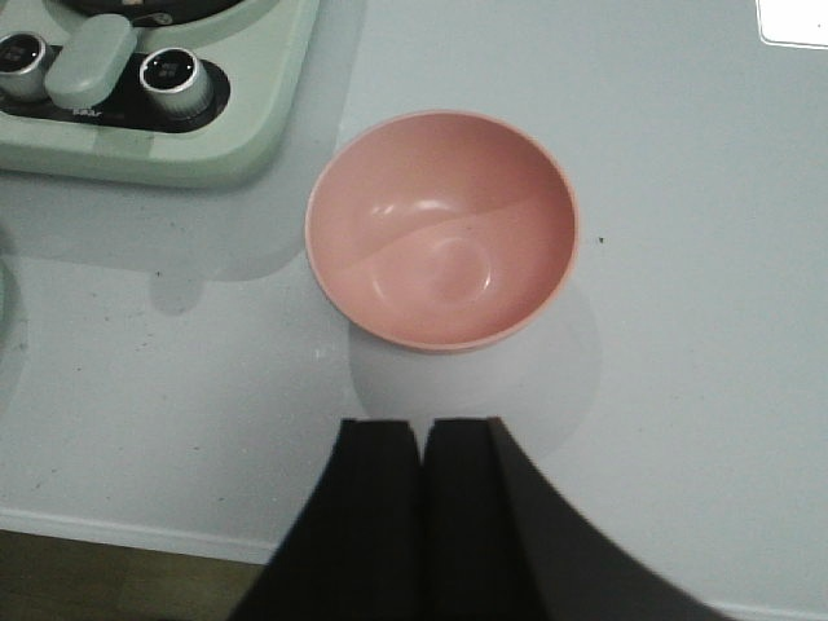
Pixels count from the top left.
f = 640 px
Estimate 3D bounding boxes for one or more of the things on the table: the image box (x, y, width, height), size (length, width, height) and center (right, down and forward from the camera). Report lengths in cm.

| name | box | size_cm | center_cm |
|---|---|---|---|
| pink bowl | [305, 111, 272, 240] | [13.1, 11.3, 6.1] | [1.5, -3.7, 34.0] |

